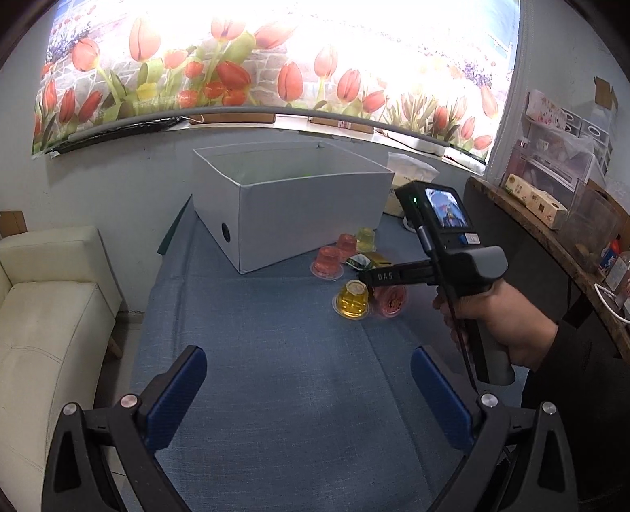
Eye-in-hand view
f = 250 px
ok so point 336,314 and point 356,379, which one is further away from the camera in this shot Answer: point 336,314
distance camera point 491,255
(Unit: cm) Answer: 16.3
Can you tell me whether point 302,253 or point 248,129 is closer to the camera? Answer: point 302,253
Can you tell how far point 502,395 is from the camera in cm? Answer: 21.0
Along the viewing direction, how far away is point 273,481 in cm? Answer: 13.0
